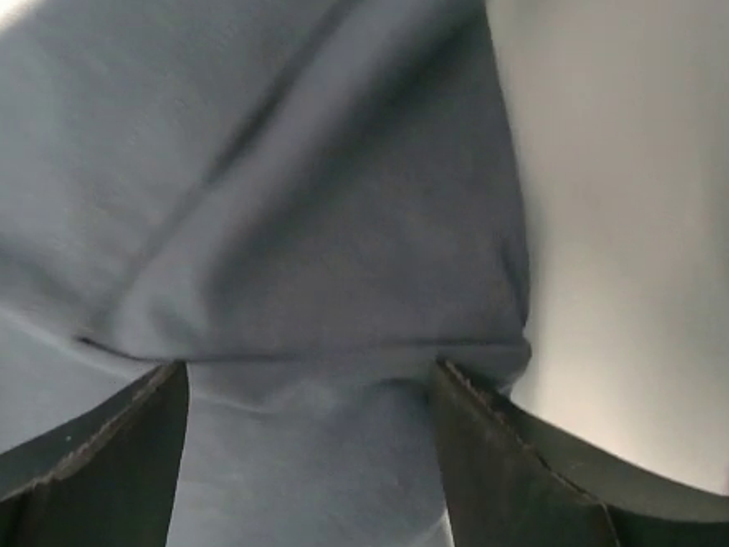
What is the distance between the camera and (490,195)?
0.543 feet

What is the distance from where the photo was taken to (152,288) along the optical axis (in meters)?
0.184

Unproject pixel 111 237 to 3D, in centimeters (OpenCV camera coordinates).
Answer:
(-7.4, -1.0, 18.7)

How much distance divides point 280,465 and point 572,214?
10.4 cm

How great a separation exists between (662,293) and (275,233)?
9.5 cm

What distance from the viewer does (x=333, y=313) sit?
176 mm

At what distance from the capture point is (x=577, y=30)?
0.155 m

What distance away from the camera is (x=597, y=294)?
0.166m

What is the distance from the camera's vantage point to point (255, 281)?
17.6cm

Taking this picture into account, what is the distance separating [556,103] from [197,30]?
0.090 meters

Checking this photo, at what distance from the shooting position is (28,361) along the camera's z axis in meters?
0.204

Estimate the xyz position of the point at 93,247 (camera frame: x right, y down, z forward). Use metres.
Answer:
(-0.080, -0.008, 0.188)

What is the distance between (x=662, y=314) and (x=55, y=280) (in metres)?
0.168

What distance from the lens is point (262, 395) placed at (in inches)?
7.19

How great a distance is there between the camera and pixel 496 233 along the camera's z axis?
0.545ft

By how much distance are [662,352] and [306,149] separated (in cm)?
10.0

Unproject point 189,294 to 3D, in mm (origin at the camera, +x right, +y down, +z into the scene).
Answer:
(-49, 6, 178)
